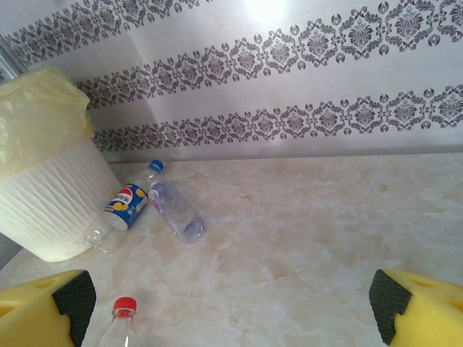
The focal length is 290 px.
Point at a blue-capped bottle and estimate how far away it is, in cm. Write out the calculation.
Location: (121, 212)
Edge pixels: (124, 186), (146, 200)
Span in the image = sqrt((146 - 124)^2 + (200 - 186)^2) = 26 px
Physical span ≈ 5.2 cm
Distance from the camera = focal length * physical span / span in the image = 290 * 5.2 / 26 = 58.0 cm
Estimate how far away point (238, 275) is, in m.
0.407
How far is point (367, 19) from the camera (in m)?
0.387
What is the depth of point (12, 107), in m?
0.405
